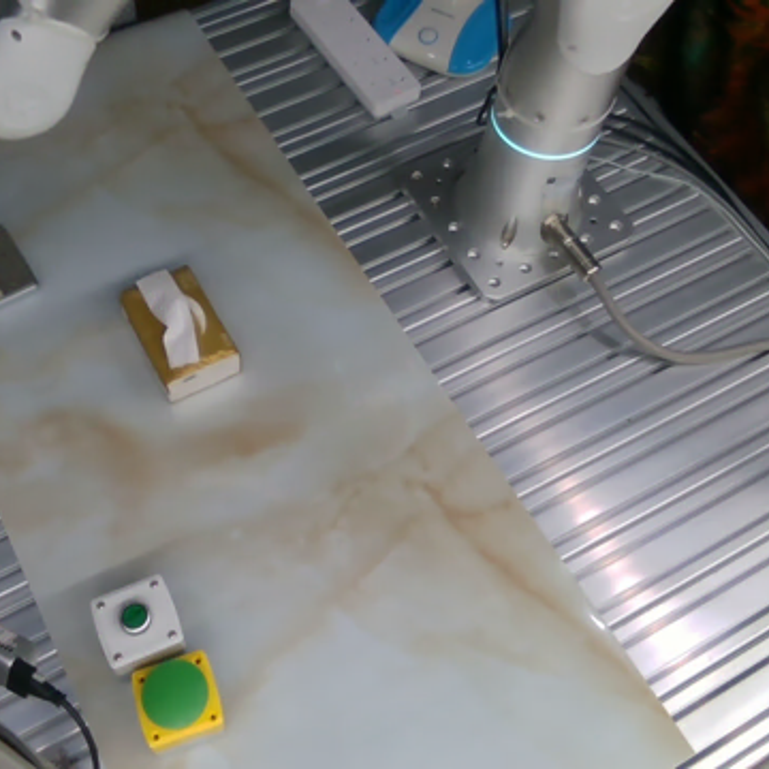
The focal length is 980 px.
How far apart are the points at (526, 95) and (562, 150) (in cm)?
8.6
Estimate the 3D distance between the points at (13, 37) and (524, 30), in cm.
52.0
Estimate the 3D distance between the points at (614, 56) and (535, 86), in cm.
8.2
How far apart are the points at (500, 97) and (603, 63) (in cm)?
12.7
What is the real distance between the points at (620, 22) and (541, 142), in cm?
17.0
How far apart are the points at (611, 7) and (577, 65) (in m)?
0.077
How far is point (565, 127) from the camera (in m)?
1.038
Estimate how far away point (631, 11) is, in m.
0.904
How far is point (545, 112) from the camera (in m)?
1.024
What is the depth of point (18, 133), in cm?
80.2
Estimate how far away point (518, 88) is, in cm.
102.6
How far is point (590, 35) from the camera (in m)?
0.919
